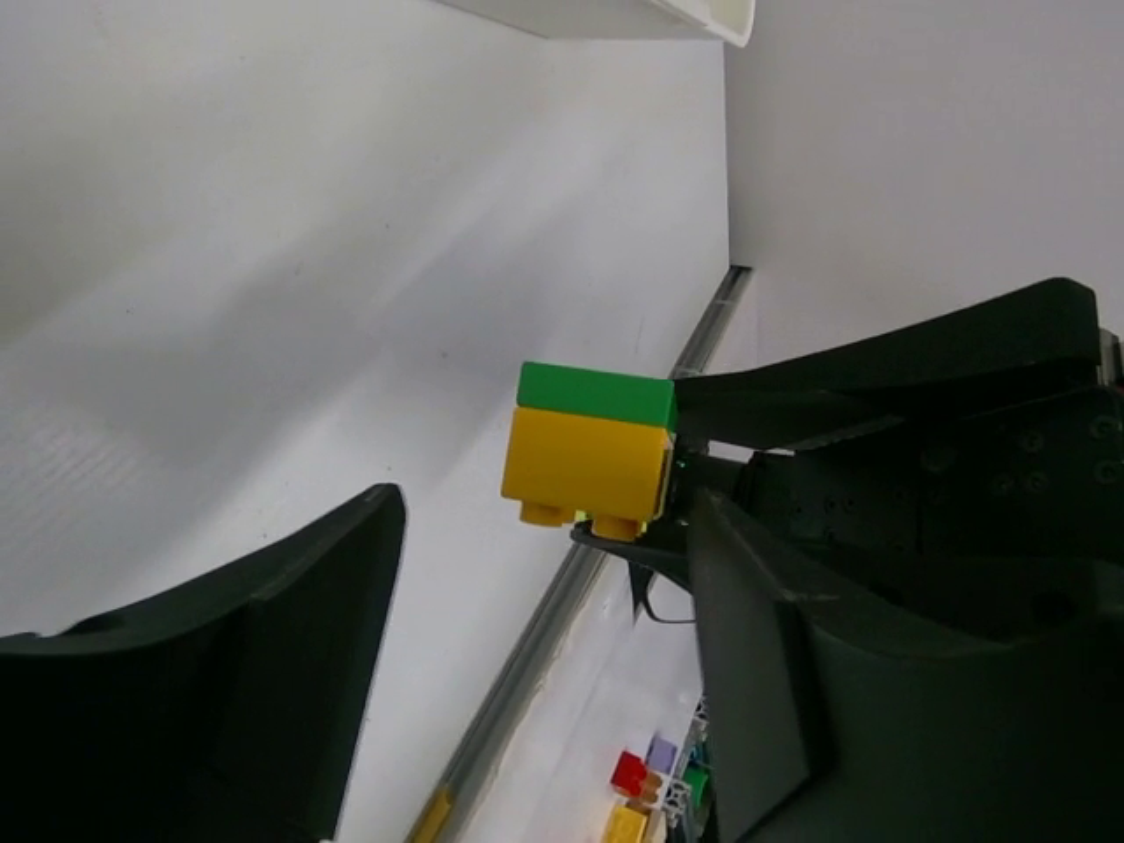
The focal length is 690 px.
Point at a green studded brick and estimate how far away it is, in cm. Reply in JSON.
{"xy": [615, 396], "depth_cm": 14.2}
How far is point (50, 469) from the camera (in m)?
0.17
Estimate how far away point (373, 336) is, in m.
0.26
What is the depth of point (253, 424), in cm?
21.8
